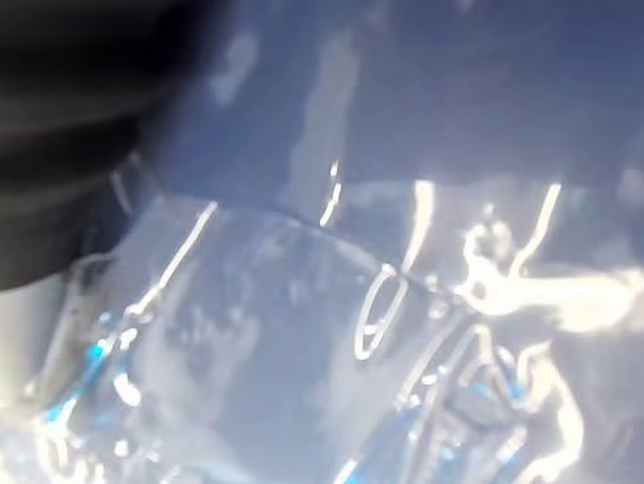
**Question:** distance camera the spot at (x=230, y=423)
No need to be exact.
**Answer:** 11 centimetres

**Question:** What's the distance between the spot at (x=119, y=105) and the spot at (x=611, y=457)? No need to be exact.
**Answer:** 15 centimetres

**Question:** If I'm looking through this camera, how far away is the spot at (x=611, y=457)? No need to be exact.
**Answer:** 11 centimetres

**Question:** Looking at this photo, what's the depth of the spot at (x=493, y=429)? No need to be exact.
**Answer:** 8 centimetres

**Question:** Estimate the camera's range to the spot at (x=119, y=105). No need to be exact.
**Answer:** 8 centimetres

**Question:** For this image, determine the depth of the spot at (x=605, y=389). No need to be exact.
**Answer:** 8 centimetres

